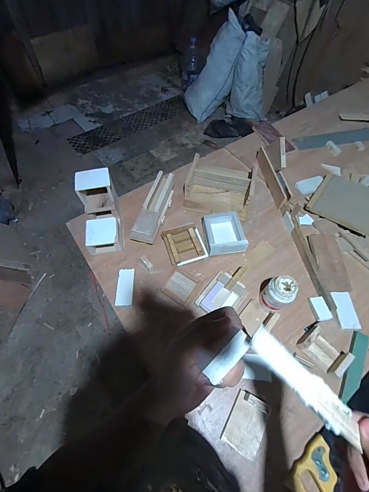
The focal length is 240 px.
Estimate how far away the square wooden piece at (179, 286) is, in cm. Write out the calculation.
Edge pixels: (168, 279), (196, 296)
Physical size ~ 10.6 cm
Size in pixels = sqrt((196 - 168)**2 + (296 - 279)**2) = 33 px
Depth = focal length * physical size / size in pixels = 240 * 10.6 / 33 = 77.1 cm
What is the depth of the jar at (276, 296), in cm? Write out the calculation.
Edge pixels: (259, 293), (297, 293)
Physical size ~ 11.5 cm
Size in pixels = 297 - 259 = 38 px
Depth = focal length * physical size / size in pixels = 240 * 11.5 / 38 = 72.6 cm
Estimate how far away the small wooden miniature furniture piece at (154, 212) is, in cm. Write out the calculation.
Edge pixels: (171, 173), (139, 242)
Physical size ~ 28.3 cm
Size in pixels = sqrt((171 - 139)**2 + (242 - 173)**2) = 76 px
Depth = focal length * physical size / size in pixels = 240 * 28.3 / 76 = 89.4 cm
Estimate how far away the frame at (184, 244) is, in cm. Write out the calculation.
Edge pixels: (178, 226), (190, 263)
Physical size ~ 13.3 cm
Size in pixels = sqrt((190 - 178)**2 + (263 - 226)**2) = 39 px
Depth = focal length * physical size / size in pixels = 240 * 13.3 / 39 = 81.8 cm
